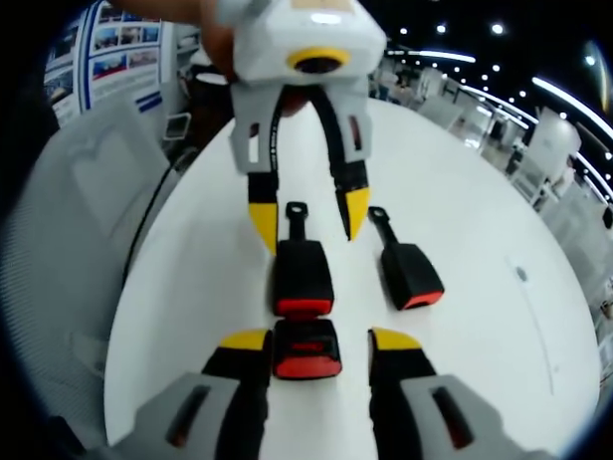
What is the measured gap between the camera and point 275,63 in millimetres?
77

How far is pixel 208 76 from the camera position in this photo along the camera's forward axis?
2.523ft

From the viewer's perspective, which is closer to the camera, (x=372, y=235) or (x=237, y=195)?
(x=372, y=235)

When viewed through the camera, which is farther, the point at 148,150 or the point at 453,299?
the point at 148,150

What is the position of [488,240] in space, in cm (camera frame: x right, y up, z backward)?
(33.9, -1.6, -28.3)

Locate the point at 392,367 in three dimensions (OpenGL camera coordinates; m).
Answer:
(0.033, -0.052, -0.062)

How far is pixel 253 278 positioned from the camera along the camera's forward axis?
0.630 feet

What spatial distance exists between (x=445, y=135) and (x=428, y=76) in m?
4.660

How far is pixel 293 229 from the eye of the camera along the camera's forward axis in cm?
23.7

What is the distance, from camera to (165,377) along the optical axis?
109 millimetres

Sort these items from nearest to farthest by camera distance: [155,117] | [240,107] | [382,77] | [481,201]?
1. [240,107]
2. [481,201]
3. [155,117]
4. [382,77]

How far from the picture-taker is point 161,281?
0.172 metres

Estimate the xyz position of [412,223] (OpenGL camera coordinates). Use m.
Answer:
(0.155, 0.010, -0.280)

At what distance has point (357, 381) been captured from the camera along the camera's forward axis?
0.433ft

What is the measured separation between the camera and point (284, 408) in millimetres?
112

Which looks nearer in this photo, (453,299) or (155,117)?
(453,299)

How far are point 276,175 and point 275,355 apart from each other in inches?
4.79

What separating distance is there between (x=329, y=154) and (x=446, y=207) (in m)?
0.307

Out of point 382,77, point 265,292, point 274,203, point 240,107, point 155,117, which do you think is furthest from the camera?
point 382,77

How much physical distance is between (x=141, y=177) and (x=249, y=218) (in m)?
0.188

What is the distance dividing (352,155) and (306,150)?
29.3cm

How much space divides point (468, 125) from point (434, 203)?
17.531 feet

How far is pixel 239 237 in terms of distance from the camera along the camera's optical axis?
226 millimetres
